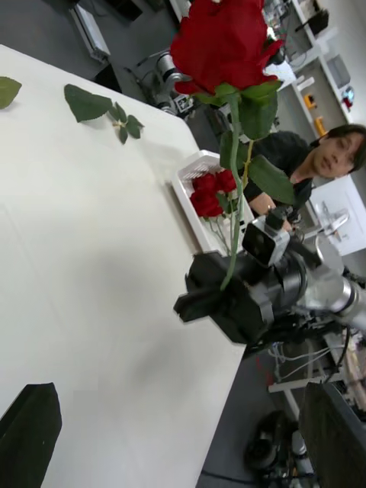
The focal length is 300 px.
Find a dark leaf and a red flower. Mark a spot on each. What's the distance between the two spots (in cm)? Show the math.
Dark leaf: at (83, 105), depth ≈ 54.6 cm
Red flower: at (225, 180), depth ≈ 87.3 cm
Offset across the image ≈ 31.5 cm
Depth offset = 87.3 − 54.6 = 32.7 cm
Straight-line distance = √(offset across the image² + depth offset²) = √(31.5² + 32.7²) = 45.4 cm
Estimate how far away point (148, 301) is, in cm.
50.7
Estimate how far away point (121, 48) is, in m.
2.950
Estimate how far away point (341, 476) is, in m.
0.083
